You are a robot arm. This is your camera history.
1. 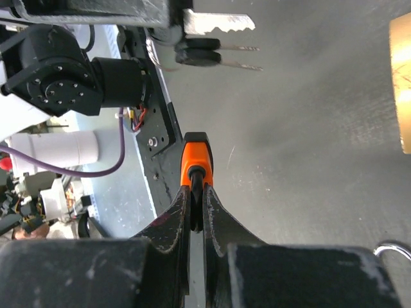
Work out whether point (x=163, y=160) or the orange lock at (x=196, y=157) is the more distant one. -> Point (x=163, y=160)
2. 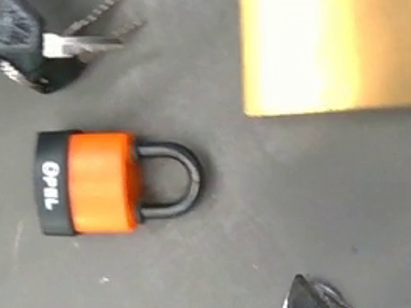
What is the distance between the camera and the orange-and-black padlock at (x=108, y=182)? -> 25.1 centimeters
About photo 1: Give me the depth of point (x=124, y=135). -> 44.4 centimeters
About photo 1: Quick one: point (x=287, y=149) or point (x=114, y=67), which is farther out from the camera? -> Point (x=114, y=67)
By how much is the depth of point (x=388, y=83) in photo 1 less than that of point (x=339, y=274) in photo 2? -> 10.7 centimeters
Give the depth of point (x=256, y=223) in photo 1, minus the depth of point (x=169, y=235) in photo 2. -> -3.5 centimeters
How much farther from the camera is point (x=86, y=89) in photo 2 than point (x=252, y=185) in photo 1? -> 4.8 centimeters
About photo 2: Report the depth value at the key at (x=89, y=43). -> 25.1 centimeters
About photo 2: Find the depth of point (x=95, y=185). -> 25.3 centimeters
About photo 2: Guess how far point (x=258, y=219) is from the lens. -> 25.3 centimeters
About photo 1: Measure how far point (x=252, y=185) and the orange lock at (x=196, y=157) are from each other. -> 9.6 centimeters
